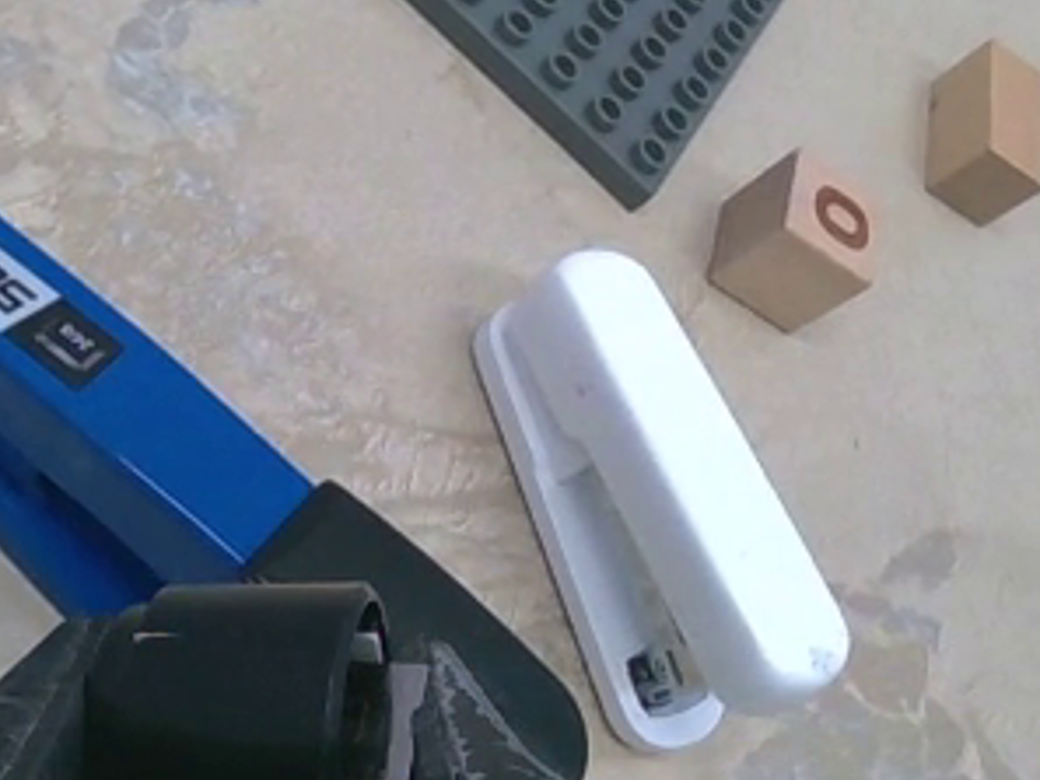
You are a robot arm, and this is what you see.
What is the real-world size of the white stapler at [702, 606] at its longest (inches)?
3.8

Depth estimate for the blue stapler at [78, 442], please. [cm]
22.1

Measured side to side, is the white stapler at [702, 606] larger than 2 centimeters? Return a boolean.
true

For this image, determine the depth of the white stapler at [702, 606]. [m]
0.265

